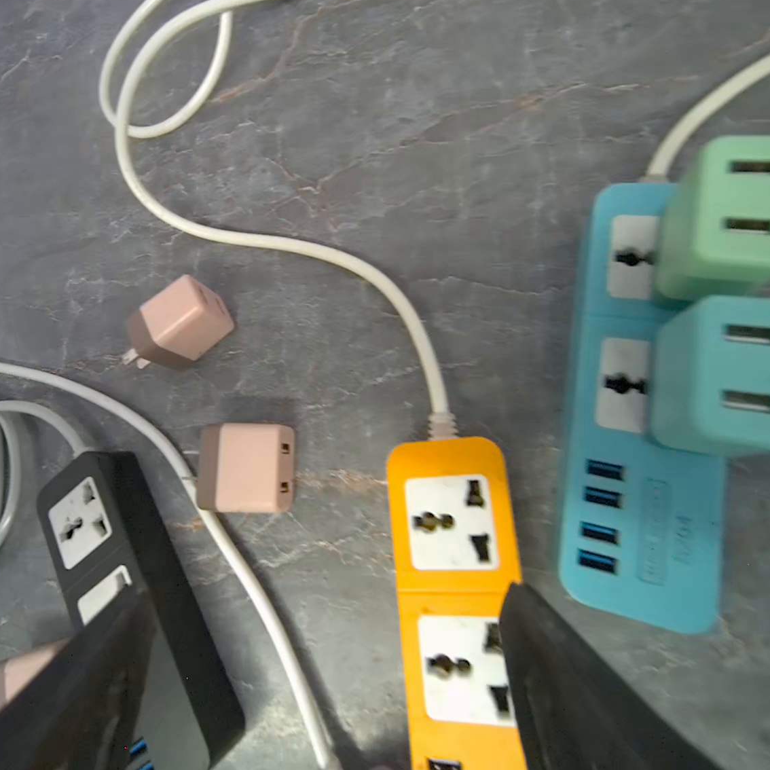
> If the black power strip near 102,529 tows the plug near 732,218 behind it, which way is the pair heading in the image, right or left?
left
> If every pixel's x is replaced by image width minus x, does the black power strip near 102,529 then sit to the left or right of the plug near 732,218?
right
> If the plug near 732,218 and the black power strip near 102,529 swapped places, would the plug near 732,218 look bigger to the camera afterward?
no
